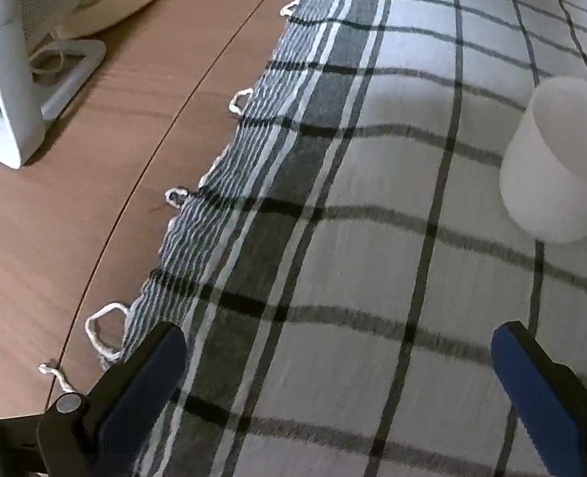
Prompt: Next, the distance between the checked cloth at pixel (343, 183) and the white cup at pixel (574, 158). [mm] Answer in JSON.
Response: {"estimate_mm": 118}

Prompt: From the camera's point of view, which is nearer: the checked cloth at pixel (343, 183) or the white cup at pixel (574, 158)? Answer in JSON.
Response: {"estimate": "white cup"}

Prompt: What's the distance from my viewpoint to the spot at pixel (332, 326)? [mm] Answer in JSON.
Response: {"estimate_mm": 167}

Prompt: What's the distance from my viewpoint to the spot at pixel (175, 147)? [mm] Answer in JSON.
Response: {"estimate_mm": 227}

Prompt: From this vantage point, how far off is the spot at pixel (51, 317)? [mm] Answer in JSON.
Response: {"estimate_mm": 193}

Prompt: Next: the spot at pixel (566, 53) or the spot at pixel (570, 348), which is closer to the camera? Answer in JSON.
Response: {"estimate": "spot at pixel (570, 348)"}

Prompt: Not the pixel distance, the real one: how far is the spot at pixel (175, 147) from the spot at pixel (566, 53)? [mm] Answer in JSON.
Response: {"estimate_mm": 313}

